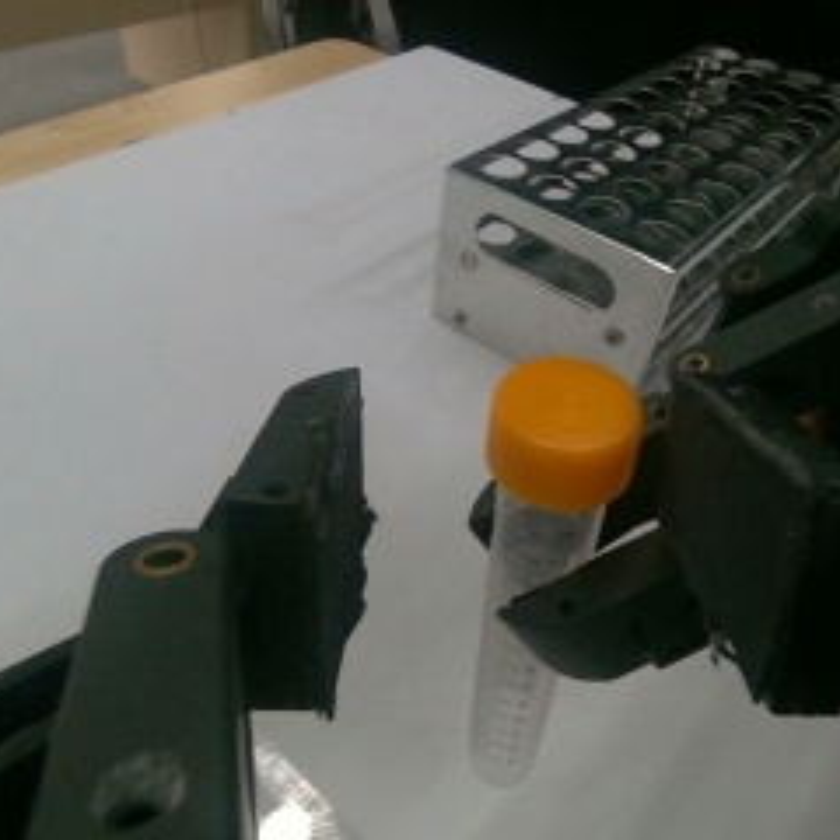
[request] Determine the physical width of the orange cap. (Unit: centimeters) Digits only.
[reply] 2.0
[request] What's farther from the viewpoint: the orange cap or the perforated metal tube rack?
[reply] perforated metal tube rack
